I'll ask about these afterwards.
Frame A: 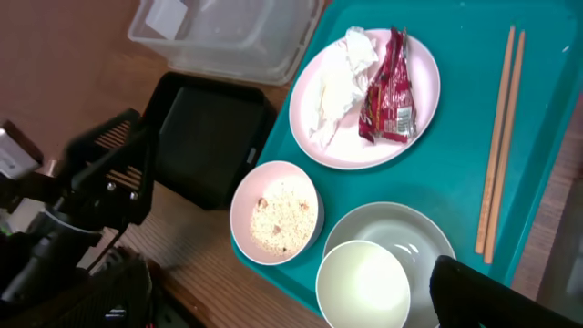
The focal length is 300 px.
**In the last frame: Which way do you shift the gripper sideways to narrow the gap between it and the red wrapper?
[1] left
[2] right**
2

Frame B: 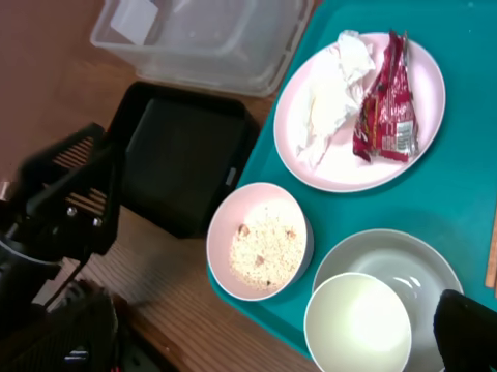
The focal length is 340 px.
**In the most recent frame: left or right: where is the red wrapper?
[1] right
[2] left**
1

